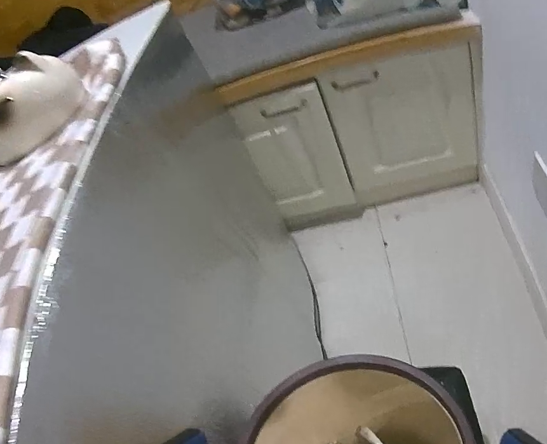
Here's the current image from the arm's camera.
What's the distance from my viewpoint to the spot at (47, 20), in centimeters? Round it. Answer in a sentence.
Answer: The spot at (47, 20) is at a depth of 140 centimeters.
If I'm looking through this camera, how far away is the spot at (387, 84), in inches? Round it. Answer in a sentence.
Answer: Along the camera's viewing axis, the spot at (387, 84) is 40 inches out.
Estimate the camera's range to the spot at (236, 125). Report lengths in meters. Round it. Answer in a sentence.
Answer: Seen from the camera, the spot at (236, 125) lies at a depth of 1.01 meters.
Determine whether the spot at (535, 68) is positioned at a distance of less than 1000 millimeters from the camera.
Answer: yes
